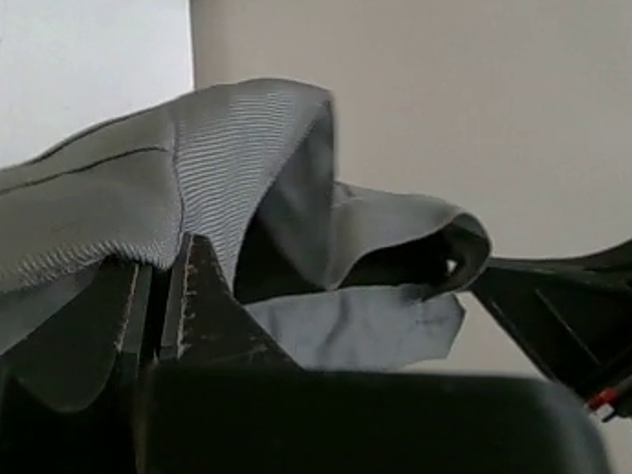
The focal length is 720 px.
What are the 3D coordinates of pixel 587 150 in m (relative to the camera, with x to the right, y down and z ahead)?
(0.272, -0.090, 0.779)

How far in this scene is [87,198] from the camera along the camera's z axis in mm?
142

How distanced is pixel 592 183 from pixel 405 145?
0.194 m

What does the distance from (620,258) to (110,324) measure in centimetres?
39.9

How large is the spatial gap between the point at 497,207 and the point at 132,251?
0.733m

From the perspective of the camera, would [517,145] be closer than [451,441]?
No

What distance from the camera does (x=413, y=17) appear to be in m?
0.825

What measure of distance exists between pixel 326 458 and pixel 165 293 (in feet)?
0.258

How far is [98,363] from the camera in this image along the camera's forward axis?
7.9cm

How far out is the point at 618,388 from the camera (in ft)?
1.362

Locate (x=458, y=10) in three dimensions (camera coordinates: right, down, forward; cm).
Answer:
(15.6, -25.1, 80.6)

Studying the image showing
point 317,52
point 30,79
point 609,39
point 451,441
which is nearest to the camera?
point 451,441

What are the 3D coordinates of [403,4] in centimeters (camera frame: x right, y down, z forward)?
(10.0, -26.6, 82.7)

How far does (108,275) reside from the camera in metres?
0.112

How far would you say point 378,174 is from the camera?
2.828ft

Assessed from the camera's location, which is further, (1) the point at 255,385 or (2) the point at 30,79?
(2) the point at 30,79

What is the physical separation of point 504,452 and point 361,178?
839mm

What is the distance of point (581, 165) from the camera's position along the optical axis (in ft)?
2.568

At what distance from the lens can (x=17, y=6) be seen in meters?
0.600

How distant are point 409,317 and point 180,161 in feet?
0.748

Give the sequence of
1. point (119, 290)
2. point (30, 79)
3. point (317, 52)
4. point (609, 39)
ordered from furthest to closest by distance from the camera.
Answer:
point (317, 52) > point (609, 39) > point (30, 79) > point (119, 290)

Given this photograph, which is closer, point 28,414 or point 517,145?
point 28,414

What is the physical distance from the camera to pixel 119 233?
12.5cm
